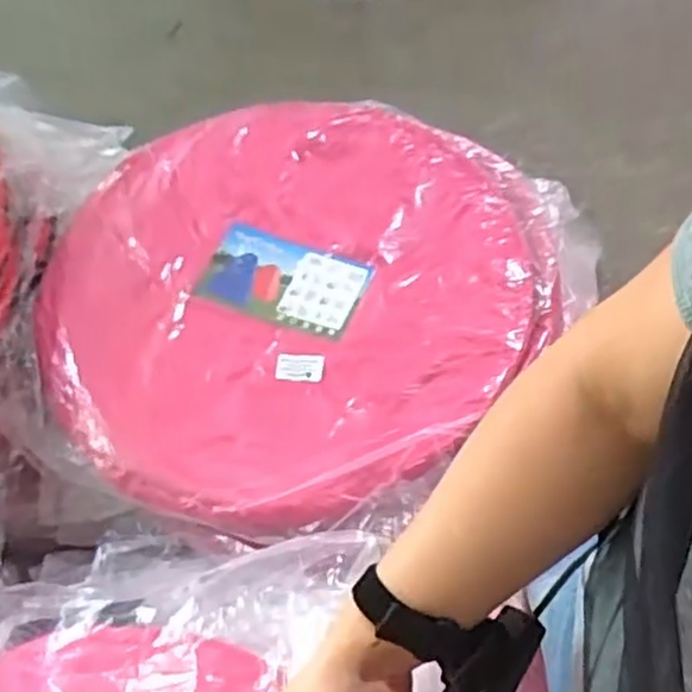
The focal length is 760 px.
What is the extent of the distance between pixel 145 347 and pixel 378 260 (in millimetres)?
277

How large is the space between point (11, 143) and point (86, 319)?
258 mm

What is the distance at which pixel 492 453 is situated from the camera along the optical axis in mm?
375

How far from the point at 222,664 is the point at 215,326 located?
423mm

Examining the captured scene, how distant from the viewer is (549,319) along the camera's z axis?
0.875 m

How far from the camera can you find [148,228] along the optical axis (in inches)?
37.32

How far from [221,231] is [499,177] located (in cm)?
35.2

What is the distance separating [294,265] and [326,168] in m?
0.152

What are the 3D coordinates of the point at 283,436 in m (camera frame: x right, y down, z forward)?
(-0.058, 0.097, 0.804)

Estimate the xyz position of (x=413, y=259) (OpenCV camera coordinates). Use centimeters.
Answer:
(8.6, -9.9, 91.8)

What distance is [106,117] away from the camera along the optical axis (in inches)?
92.23

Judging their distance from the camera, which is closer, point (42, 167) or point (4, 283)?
point (4, 283)

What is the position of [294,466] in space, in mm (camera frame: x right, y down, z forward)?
(-46, 123, 770)

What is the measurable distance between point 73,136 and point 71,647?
710 millimetres

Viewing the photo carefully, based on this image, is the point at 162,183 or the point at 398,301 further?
the point at 162,183

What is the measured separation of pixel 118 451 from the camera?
81.9 centimetres

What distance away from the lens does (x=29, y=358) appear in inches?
35.24

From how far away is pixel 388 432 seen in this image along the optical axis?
787 millimetres

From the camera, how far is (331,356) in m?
0.858

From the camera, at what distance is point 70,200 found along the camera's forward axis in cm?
103.6
